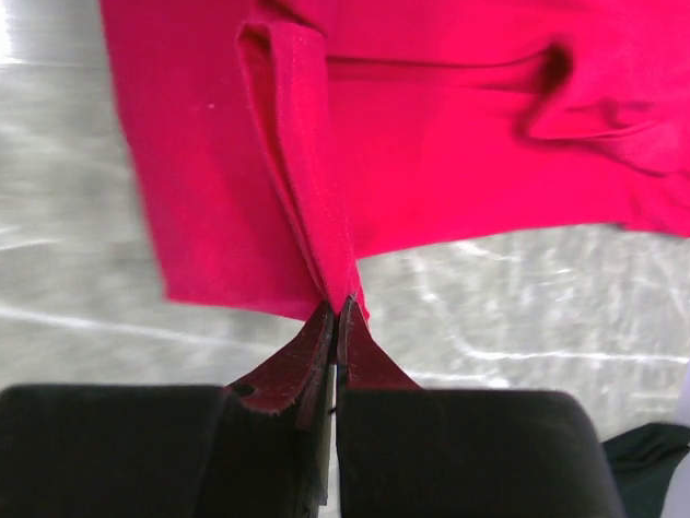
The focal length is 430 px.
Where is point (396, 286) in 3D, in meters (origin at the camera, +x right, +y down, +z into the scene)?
(0.034, 0.018, 0.281)

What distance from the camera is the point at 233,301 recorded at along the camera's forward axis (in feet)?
0.723

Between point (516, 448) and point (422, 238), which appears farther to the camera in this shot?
point (422, 238)

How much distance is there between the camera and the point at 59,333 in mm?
212

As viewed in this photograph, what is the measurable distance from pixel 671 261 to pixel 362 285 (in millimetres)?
322

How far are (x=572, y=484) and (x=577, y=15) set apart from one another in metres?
0.303

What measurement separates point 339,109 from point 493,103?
0.322 feet

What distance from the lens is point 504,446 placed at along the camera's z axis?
3.1cm

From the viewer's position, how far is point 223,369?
0.251 metres

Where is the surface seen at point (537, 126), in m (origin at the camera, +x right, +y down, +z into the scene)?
(0.120, -0.083, 0.264)

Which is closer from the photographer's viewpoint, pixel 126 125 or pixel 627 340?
pixel 126 125

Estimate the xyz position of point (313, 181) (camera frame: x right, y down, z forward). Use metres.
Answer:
(-0.012, -0.028, 0.159)

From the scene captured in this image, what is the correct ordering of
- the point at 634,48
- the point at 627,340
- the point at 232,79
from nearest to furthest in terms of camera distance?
the point at 232,79, the point at 634,48, the point at 627,340

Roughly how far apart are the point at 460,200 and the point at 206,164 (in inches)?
6.13

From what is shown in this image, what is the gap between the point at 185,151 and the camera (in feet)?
0.648

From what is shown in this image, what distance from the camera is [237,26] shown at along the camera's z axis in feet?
0.599

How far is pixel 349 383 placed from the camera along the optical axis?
0.080 m

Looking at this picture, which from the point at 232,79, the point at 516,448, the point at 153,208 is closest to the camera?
the point at 516,448

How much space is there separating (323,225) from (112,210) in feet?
0.385

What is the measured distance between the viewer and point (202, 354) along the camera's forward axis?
244 mm

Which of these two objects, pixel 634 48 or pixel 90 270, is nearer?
pixel 90 270

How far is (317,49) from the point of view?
0.205 m

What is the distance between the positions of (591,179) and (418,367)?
0.187 m
